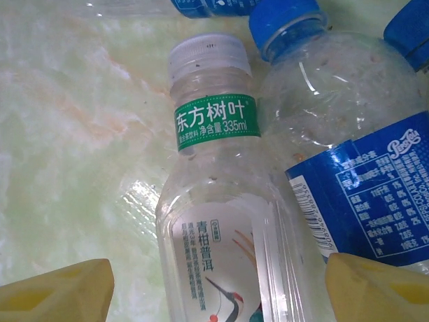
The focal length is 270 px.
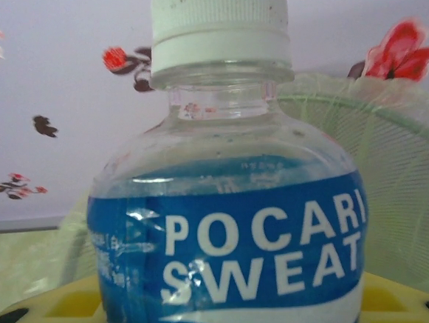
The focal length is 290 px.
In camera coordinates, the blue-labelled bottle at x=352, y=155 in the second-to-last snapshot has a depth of 87 millimeters.
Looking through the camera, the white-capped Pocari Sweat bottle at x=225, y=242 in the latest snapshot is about 53 millimeters away.
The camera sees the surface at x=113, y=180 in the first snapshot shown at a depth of 181 millimeters.
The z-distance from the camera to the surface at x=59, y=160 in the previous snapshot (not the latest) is 195 millimeters.
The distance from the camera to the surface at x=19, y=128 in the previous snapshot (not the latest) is 206 millimeters.
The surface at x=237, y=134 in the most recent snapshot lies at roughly 72 millimeters from the camera.
